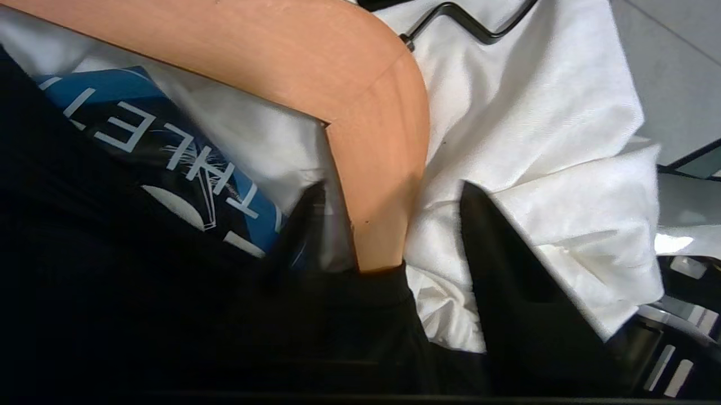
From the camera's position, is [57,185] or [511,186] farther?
[511,186]

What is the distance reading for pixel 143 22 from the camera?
0.126 m

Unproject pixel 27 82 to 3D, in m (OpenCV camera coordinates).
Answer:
(-0.122, -0.045, 0.133)

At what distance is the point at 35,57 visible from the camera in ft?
0.462

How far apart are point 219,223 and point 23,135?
0.072 metres

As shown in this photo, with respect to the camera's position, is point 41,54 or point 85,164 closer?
point 85,164

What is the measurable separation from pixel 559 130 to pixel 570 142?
0.011m

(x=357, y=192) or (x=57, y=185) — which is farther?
(x=357, y=192)

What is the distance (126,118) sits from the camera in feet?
0.491

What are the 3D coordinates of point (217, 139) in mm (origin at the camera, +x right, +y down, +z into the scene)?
(-66, -31, 166)

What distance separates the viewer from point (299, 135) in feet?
0.551

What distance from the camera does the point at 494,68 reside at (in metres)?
0.161

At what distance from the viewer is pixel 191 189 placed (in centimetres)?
15.9

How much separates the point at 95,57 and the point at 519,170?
18.7cm

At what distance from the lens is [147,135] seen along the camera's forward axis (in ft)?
0.501

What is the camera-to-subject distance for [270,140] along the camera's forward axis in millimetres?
169

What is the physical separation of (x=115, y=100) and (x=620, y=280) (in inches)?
10.05
